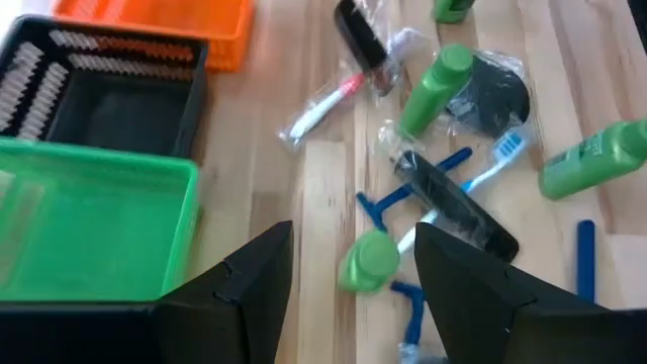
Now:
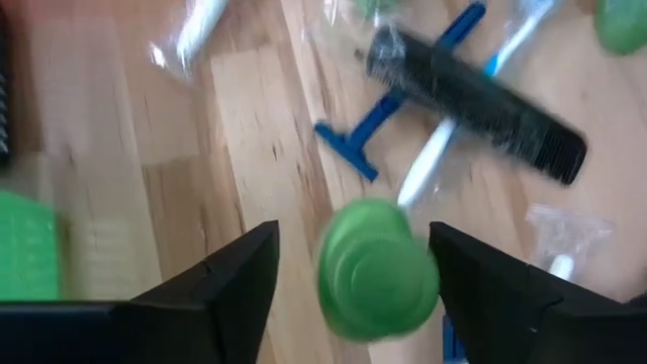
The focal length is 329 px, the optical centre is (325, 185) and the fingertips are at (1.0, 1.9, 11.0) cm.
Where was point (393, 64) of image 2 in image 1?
[409, 171]
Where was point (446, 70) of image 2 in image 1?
[438, 182]
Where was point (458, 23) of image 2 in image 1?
[453, 157]
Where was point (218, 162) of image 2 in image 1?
[296, 200]
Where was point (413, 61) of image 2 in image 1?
[421, 173]
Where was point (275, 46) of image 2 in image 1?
[345, 143]
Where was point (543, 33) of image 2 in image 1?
[504, 175]
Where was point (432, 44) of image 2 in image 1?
[435, 166]
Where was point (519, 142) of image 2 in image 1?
[475, 234]
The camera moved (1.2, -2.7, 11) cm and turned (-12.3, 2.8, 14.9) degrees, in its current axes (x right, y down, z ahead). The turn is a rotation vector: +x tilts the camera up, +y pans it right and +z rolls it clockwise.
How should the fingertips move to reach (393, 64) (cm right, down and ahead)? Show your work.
In image 1: (409, 171)
Lens distortion: small, but the parallax is too slight for a reliable depth
Depth by eye ≈ 15.3 cm
Right of the camera = (x − centre x) × depth / focal length = (393 − 325) × 15.3 / 329 = 3.2 cm
Down from the camera = (y − centre y) × depth / focal length = (64 − 185) × 15.3 / 329 = -5.6 cm
Offset = (right, down, depth) − fingertips = (3.2, -5.6, 15.3) − (1.0, 1.9, 11.0) = (2.2, -7.5, 4.3) cm
Between the fingers? no
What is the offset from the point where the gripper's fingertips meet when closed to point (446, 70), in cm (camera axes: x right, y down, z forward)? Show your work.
In image 1: (438, 182)
Lens distortion: small
With the camera's turn undone = (438, 182) rotated by (12.3, -2.8, -14.9) degrees = (410, 84)
Parallax in x = 410 − 446 = -36 px
Pixels from centre = 410 − 325 = 85 px
Depth = (focal length × move right − pixels from centre × move ahead) / parallax = (329 × 1.2 − 85 × 11) / (-36) = (394.8 − 935) / (-36) = -540.2 / (-36) = 15.0 cm
Right of the camera = (x − centre x) × depth / focal length = (446 − 325) × 15.0 / 329 = 5.5 cm
Down from the camera = (y − centre y) × depth / focal length = (70 − 185) × 15.0 / 329 = -5.2 cm
Offset = (right, down, depth) − fingertips = (5.5, -5.2, 15.0) − (1.0, 1.9, 11.0) = (4.5, -7.1, 4.0) cm
Between the fingers? no
